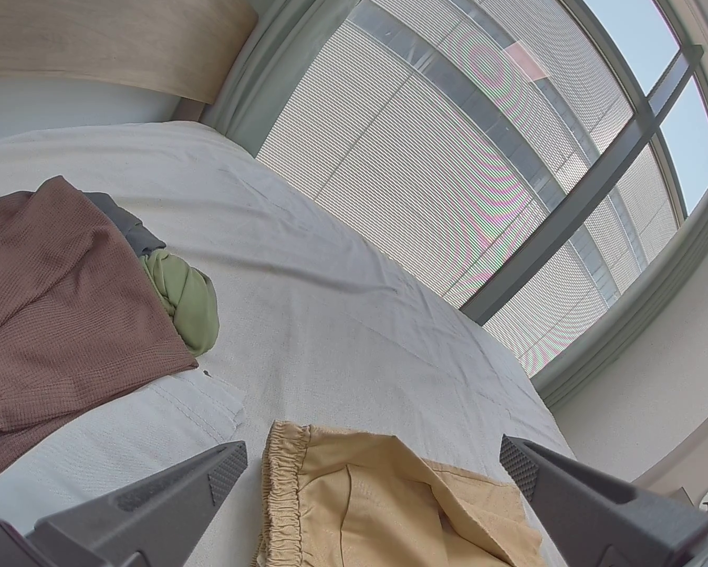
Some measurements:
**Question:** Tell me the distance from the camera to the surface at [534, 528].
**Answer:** 12.2 inches

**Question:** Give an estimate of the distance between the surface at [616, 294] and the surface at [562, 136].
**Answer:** 42.2 inches

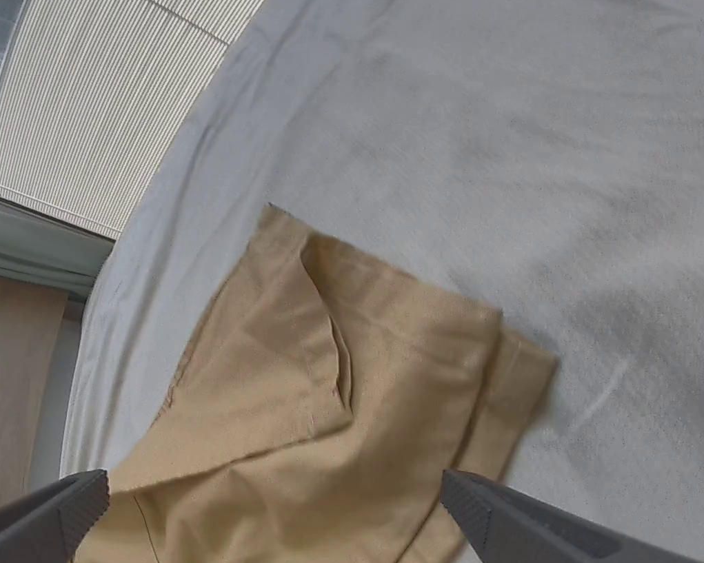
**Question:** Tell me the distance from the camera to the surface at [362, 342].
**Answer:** 6.7 inches

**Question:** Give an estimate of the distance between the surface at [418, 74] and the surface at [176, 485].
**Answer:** 12.1 inches

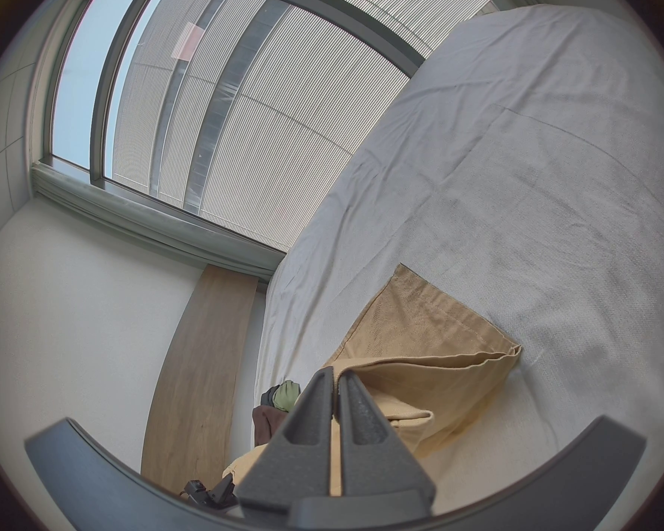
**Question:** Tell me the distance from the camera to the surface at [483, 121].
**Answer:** 10.1 inches

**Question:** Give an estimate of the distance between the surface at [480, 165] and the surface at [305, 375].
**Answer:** 24.4 inches

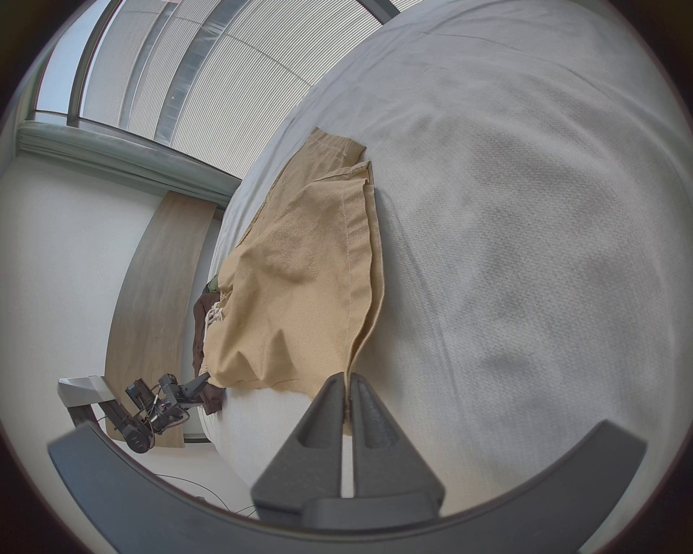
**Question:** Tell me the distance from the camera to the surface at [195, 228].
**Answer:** 39.4 inches

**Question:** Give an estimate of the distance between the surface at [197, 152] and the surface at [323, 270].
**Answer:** 57.3 inches

